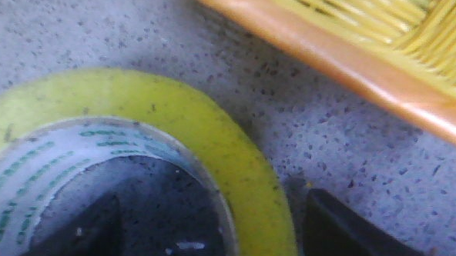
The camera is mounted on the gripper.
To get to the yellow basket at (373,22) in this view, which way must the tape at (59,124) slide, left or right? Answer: Right.
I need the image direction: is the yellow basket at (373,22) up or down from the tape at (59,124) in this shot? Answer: Up.
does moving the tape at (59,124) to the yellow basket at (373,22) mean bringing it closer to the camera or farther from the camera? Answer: Farther.
